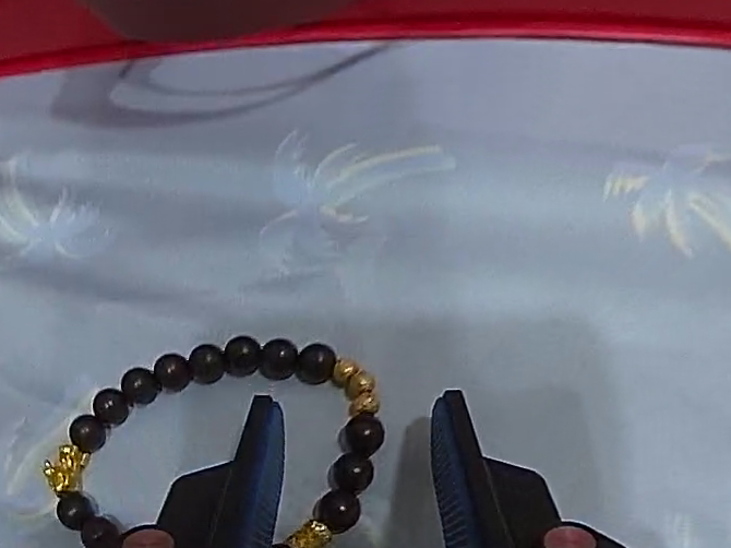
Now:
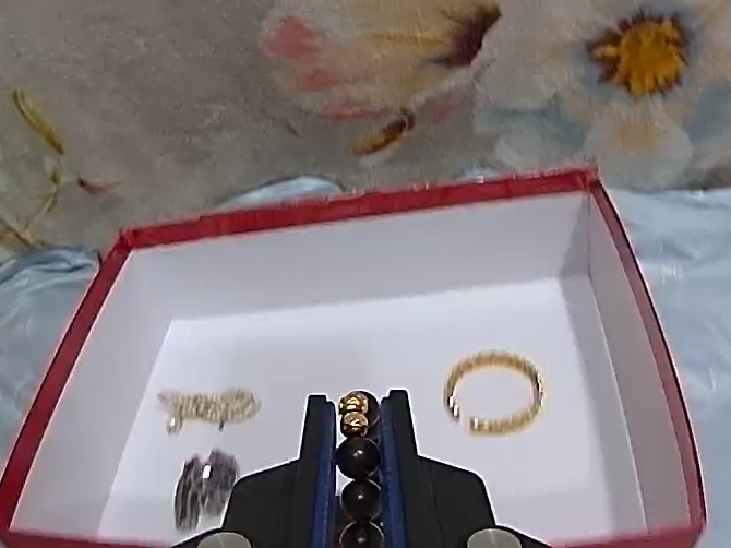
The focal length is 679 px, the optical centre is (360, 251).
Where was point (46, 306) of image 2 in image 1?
out of view
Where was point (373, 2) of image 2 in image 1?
out of view
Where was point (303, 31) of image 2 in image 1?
out of view
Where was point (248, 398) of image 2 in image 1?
out of view
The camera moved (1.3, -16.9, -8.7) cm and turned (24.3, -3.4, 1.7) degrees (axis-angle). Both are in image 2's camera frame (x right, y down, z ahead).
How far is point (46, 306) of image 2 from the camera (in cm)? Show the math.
In image 1: out of view, so can't triangulate
Depth by eye ≈ 53.6 cm
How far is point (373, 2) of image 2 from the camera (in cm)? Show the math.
In image 1: out of view, so can't triangulate
Depth by eye ≈ 41.7 cm
